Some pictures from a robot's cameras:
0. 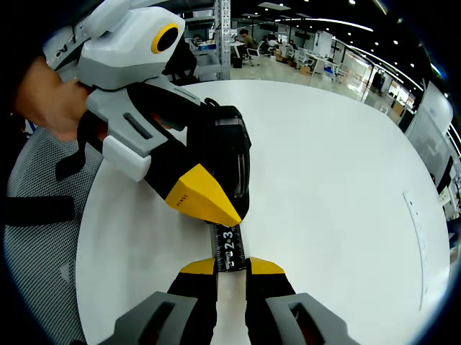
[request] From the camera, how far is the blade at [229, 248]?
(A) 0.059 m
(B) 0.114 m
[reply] B
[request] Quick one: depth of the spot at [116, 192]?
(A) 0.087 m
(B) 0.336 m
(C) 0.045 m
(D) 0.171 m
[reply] D
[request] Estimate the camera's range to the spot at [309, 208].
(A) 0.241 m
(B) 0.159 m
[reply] B
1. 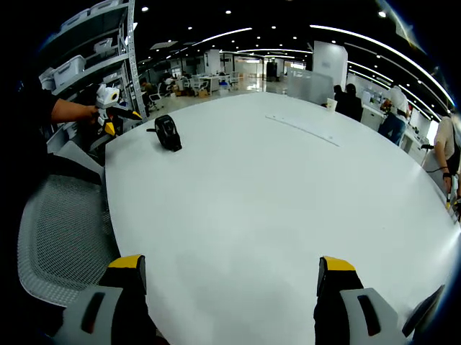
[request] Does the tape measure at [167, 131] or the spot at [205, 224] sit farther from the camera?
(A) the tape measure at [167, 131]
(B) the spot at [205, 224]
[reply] A
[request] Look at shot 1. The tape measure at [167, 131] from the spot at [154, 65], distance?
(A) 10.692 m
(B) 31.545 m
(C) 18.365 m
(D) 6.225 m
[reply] D
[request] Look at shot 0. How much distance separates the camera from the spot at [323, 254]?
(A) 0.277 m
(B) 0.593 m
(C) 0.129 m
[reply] C
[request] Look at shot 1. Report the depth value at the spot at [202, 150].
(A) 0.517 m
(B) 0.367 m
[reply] B
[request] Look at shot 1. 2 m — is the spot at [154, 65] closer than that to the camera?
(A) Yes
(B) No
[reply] B
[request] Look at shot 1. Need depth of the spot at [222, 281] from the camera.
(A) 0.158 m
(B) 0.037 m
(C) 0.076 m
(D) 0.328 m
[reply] A
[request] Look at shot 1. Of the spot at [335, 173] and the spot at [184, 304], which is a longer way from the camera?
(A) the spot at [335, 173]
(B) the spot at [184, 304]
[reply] A
